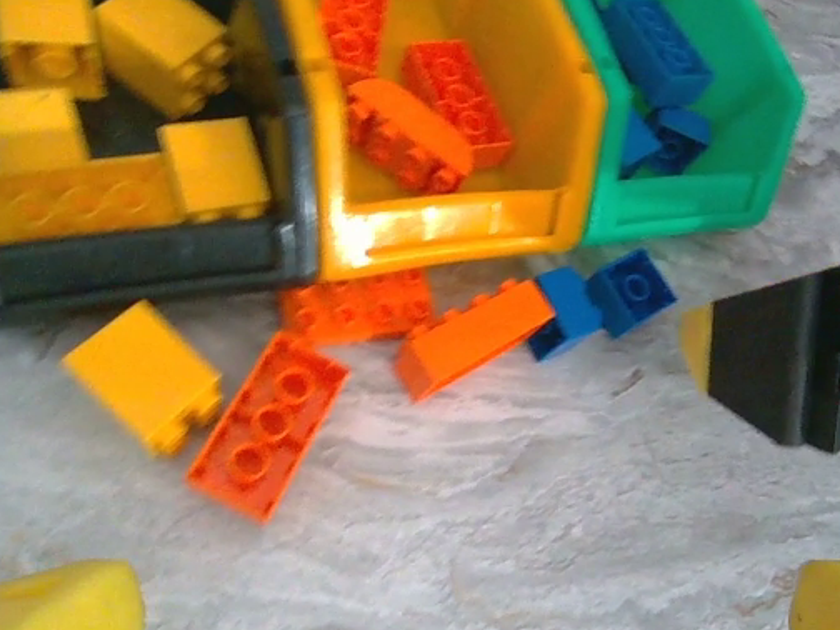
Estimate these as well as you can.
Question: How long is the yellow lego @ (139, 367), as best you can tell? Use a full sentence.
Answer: The true length of the yellow lego @ (139, 367), not its pixel size, is 44 millimeters.

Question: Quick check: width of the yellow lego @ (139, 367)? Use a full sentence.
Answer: A grasp on the yellow lego @ (139, 367) requires a jaw opening of about 31 millimeters.

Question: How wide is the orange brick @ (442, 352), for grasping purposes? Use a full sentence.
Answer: The breadth of the orange brick @ (442, 352) is about 23 millimeters.

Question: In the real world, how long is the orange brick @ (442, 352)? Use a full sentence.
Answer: The estimate for the length of the orange brick @ (442, 352) is 70 millimeters.

